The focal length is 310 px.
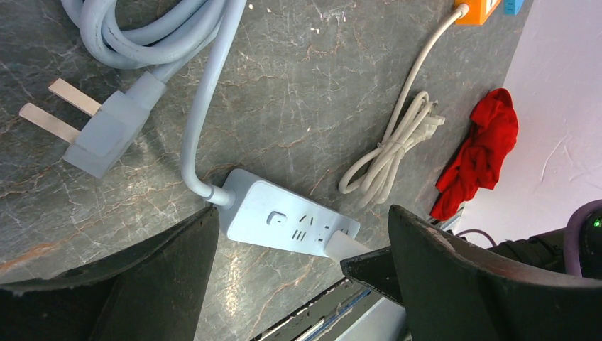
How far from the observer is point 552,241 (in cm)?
23.3

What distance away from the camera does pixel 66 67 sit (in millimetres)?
128

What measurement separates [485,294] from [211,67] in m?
0.128

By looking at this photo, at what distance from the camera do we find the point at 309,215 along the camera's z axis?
248 mm

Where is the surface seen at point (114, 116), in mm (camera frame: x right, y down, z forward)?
(-75, -22, 119)

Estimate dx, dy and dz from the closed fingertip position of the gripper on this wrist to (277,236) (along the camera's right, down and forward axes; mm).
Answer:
(-19, 29, 79)

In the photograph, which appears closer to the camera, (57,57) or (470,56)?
(57,57)

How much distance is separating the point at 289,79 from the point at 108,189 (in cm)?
13.3

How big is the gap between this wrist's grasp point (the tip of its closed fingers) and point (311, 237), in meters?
0.120

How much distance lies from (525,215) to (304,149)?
72.0 cm

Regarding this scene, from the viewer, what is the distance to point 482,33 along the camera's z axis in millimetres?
472

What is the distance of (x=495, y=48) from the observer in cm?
55.4

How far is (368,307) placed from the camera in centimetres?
51.5

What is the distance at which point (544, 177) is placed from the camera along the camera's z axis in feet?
2.272

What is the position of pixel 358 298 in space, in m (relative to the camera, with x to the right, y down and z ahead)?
(0.080, 0.194, 0.470)

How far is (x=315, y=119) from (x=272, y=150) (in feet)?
0.162

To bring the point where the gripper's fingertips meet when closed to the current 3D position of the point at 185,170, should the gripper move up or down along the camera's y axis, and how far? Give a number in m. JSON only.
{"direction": "up", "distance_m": 0.019}

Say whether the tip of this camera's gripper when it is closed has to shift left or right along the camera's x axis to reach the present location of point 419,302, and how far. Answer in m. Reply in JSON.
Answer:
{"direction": "right", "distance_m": 0.041}

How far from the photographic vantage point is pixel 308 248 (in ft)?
0.875

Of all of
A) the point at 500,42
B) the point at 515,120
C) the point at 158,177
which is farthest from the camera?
the point at 515,120

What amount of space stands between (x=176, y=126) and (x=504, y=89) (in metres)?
0.661

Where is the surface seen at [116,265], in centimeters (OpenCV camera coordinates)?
(-4.9, 2.4, 7.9)

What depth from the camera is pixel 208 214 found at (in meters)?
0.132

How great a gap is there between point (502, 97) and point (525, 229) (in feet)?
1.111

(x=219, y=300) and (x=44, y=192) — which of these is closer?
(x=44, y=192)

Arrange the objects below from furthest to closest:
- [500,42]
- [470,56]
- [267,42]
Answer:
[500,42] → [470,56] → [267,42]

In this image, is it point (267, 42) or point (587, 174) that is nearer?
point (267, 42)
